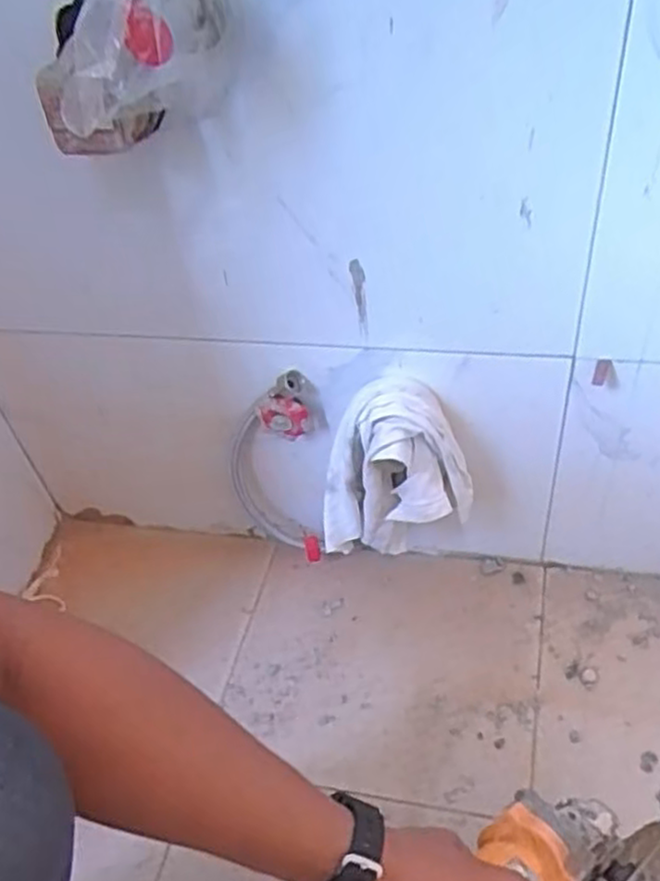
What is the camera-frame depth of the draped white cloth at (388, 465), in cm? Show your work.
Edges: (395, 375), (395, 555)
Real size parallel to the image plane ≈ 16.0 cm
Size in pixels = 555 − 375 = 180 px
Focal length ≈ 740 px
Depth = focal length × real size / size in pixels = 740 × 16.0 / 180 = 65.8 cm
